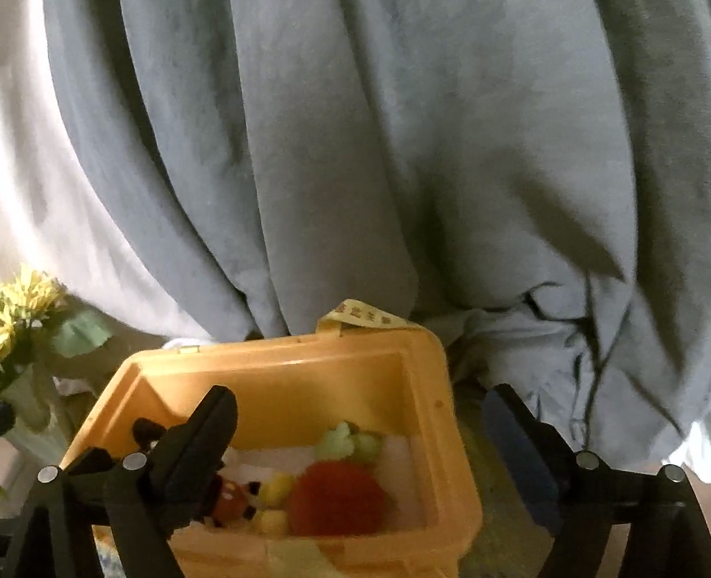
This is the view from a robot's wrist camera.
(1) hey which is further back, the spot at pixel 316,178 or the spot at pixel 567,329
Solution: The spot at pixel 567,329 sits farther back.
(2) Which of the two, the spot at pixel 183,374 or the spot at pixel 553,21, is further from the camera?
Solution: The spot at pixel 183,374 is farther.
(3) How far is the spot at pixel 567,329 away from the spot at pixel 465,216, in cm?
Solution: They're about 16.9 centimeters apart.
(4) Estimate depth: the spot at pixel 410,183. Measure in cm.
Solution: Close to 32.7 centimeters.
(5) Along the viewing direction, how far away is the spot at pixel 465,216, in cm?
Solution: That's 28.5 centimeters.
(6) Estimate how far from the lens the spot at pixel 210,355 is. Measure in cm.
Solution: I'd estimate 29.3 centimeters.
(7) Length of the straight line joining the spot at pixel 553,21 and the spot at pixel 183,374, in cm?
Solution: Around 40.4 centimeters, point to point.
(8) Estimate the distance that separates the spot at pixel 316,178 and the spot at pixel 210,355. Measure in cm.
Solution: About 18.0 centimeters, straight-line.
